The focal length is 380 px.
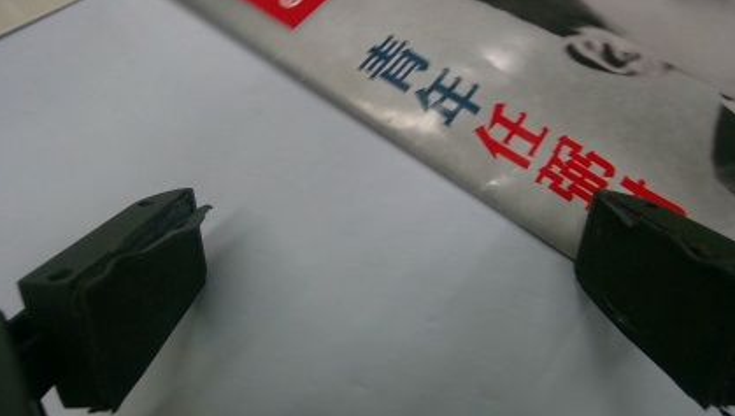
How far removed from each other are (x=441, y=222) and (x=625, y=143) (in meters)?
0.061

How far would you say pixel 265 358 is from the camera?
0.295 ft

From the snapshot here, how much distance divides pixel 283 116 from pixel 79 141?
6.0 centimetres

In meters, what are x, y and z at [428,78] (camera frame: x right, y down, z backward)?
(0.019, -0.040, -0.117)

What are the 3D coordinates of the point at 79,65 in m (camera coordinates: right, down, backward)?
(-0.091, -0.045, -0.119)

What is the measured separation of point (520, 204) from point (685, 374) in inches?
1.99

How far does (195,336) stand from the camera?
9.2 centimetres

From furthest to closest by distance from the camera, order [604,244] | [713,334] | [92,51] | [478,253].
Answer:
[92,51] → [478,253] → [604,244] → [713,334]

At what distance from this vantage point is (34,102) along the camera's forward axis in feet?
0.376

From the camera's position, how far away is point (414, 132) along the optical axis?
0.110 metres

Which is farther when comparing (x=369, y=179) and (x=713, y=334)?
(x=369, y=179)

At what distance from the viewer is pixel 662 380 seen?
0.082m

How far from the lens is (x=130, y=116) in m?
0.113

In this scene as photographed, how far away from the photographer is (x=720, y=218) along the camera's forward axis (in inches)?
4.08

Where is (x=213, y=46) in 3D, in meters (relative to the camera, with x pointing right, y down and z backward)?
(-0.050, -0.052, -0.122)

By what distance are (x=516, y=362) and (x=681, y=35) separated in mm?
121

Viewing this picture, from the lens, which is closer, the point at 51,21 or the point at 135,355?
the point at 135,355

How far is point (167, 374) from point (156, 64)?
92 mm

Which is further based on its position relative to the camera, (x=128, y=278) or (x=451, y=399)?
(x=451, y=399)

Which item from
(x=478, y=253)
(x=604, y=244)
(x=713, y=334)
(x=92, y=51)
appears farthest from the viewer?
(x=92, y=51)

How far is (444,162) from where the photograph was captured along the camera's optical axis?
4.22 inches

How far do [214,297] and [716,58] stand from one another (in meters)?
0.168

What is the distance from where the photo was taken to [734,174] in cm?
10.8
